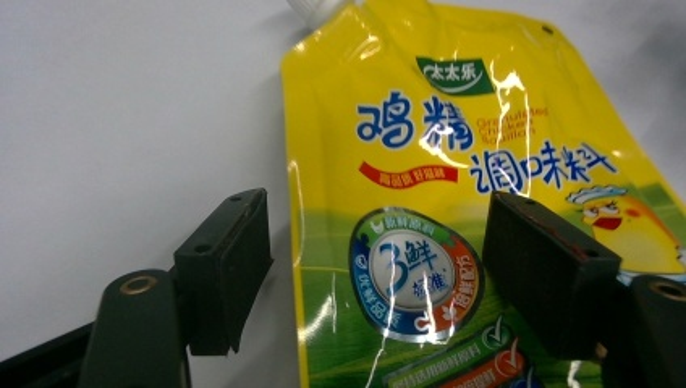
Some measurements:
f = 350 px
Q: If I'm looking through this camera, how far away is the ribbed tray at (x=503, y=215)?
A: not in the image
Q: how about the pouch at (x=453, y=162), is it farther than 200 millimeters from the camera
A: no
